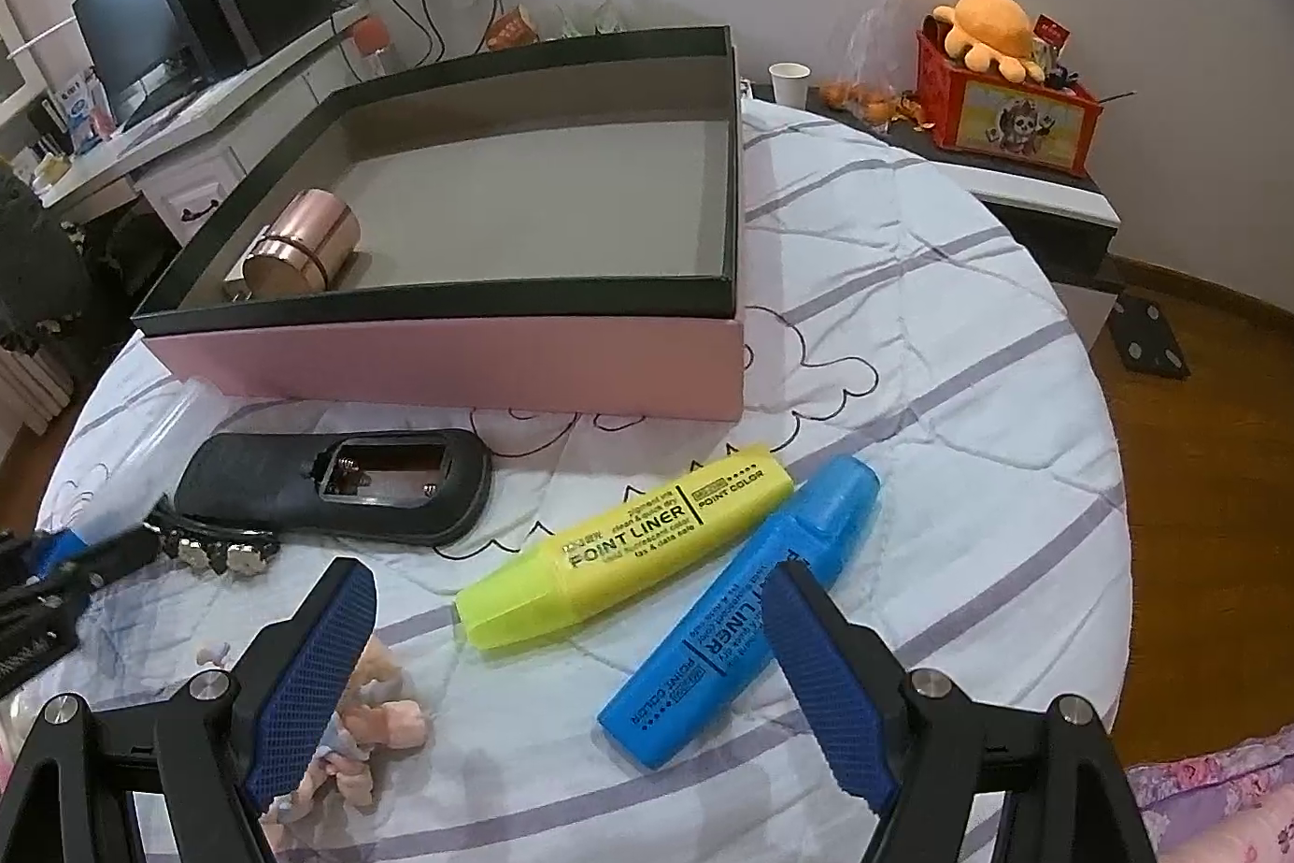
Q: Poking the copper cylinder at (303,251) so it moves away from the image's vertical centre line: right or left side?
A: right
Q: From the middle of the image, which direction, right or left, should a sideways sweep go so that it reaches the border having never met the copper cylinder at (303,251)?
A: right
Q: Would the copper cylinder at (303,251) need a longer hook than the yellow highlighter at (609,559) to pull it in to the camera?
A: yes
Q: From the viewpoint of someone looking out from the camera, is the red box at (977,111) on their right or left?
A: right
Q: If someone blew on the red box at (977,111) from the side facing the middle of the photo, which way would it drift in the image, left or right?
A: right
